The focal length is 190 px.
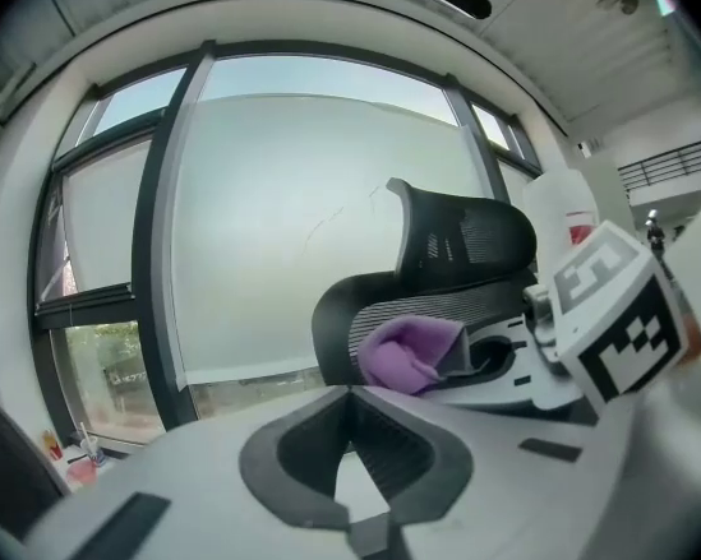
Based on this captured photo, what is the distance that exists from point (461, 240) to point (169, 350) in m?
0.889

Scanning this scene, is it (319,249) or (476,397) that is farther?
(319,249)

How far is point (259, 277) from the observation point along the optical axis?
64.8cm

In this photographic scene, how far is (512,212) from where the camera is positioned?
316 millimetres

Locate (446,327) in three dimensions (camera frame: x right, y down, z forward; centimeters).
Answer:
(8.6, 4.2, 16.0)

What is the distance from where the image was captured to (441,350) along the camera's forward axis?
0.159 m

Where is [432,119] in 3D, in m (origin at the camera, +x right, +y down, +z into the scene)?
(0.508, -1.002, 0.956)

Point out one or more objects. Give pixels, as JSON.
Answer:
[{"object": "big frosted window", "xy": [307, 218]}]

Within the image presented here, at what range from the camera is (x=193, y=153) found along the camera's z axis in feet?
1.951

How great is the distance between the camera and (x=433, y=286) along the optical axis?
0.886ft

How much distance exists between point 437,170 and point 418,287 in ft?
3.160

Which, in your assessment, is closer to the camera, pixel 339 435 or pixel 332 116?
pixel 339 435

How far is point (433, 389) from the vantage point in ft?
0.492

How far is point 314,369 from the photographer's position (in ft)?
2.230

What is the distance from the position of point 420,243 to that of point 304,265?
0.551 metres

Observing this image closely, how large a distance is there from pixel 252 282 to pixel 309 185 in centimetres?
43.8

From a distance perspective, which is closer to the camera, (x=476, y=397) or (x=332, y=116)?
(x=476, y=397)

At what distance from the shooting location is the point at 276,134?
0.699m
